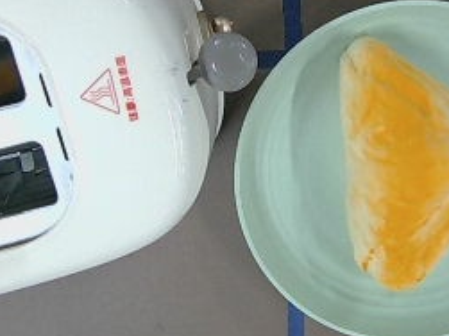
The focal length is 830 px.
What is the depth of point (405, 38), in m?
0.461
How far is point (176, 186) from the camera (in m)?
0.320
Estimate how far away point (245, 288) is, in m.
0.493
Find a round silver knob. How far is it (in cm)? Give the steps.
Pixel: (229, 59)
Edges: (216, 90), (239, 34)
Size in pixels = √((239 − 216)² + (90 − 34)²) = 61 px
True size ≈ 2.5 cm
Depth = focal length × true size / size in pixels = 830 × 2.5 / 61 = 34.0 cm
